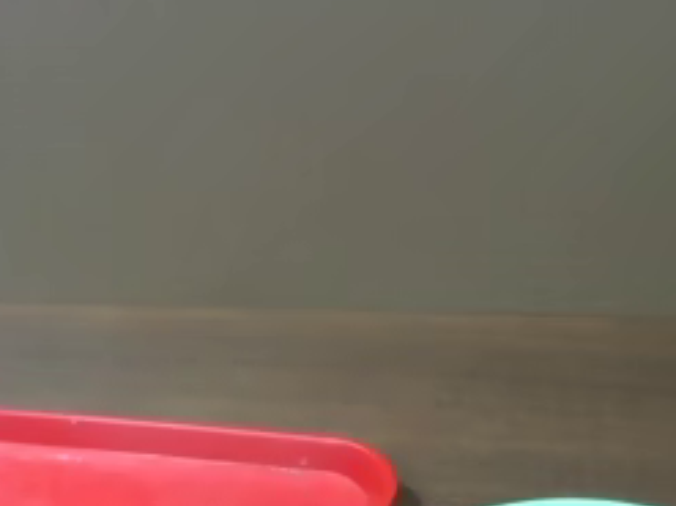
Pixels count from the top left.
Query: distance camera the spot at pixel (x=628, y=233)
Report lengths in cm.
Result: approx. 58.7cm
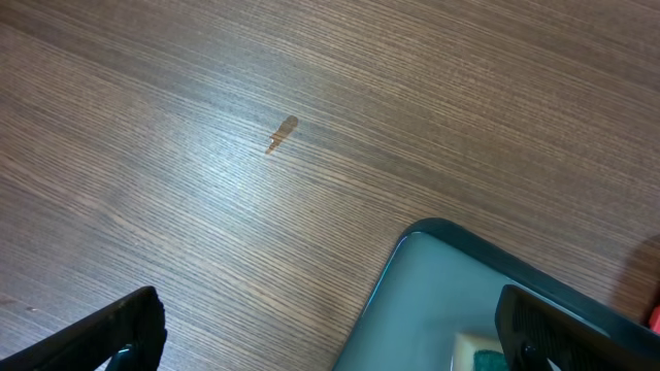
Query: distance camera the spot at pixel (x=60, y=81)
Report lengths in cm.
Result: approx. 26.3cm
